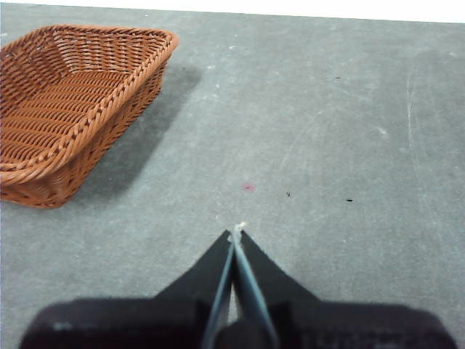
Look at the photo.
To center the woven brown basket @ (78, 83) on the tool axis, the gripper moves 208 millimetres to the left and 27 millimetres up.
